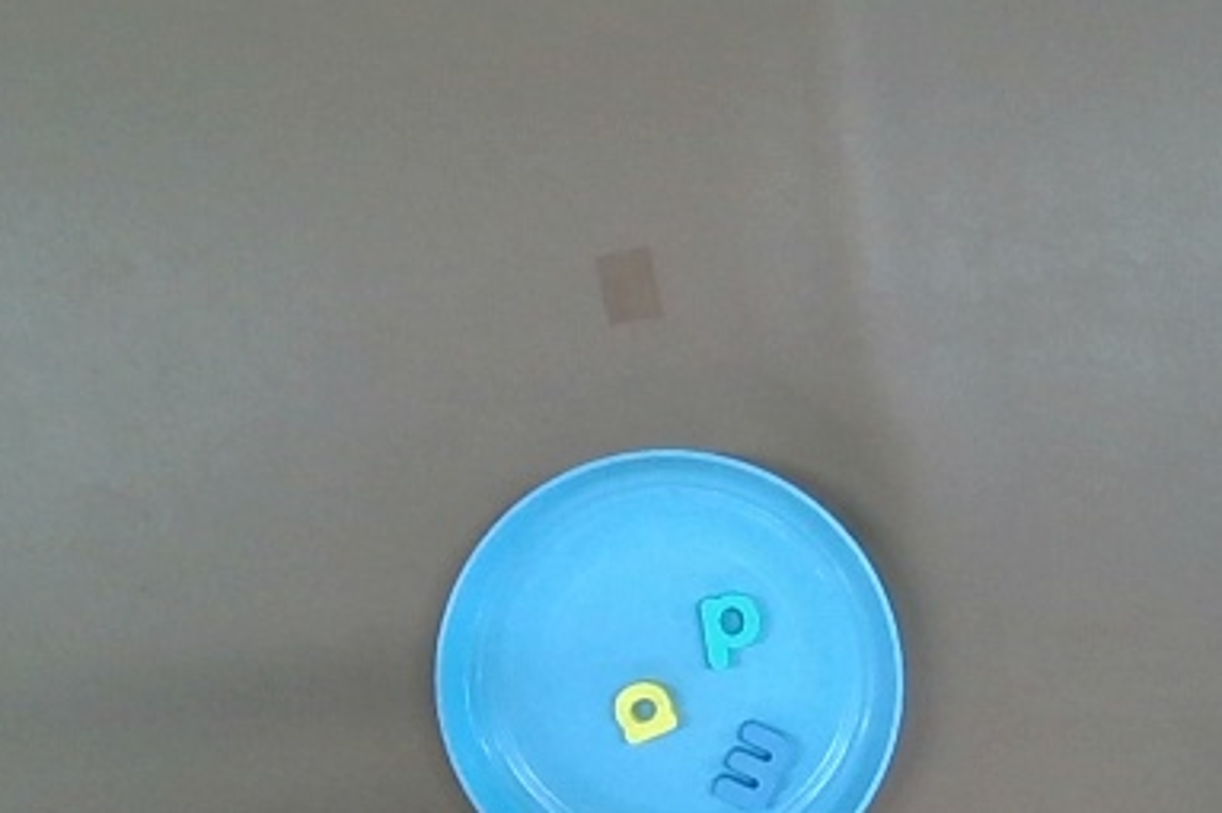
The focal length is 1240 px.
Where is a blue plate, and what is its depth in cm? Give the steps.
Location: (518, 741)
Opposite edges: (435, 680), (904, 680)
Span in pixels = 904 − 435 = 469 px
Physical span ≈ 19.9 cm
Depth = focal length × physical span / span in pixels = 1240 × 19.9 / 469 = 52.6 cm
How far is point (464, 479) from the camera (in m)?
0.538
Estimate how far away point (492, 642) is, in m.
0.534
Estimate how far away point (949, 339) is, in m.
0.530
